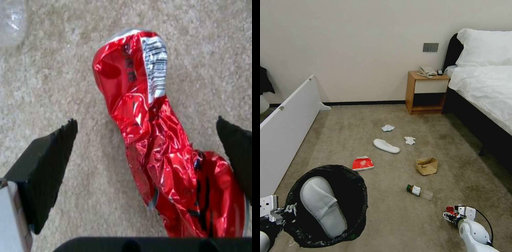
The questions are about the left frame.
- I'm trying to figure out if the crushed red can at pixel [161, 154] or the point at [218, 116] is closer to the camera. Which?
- the crushed red can at pixel [161, 154]
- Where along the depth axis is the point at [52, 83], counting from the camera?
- 17.1 cm
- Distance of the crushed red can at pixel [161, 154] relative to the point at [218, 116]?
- 8.0 cm
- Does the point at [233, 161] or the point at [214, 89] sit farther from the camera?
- the point at [214, 89]
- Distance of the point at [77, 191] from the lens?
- 14.8 cm
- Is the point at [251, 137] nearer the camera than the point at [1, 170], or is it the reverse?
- the point at [251, 137]
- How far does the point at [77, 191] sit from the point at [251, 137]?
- 13.0 cm
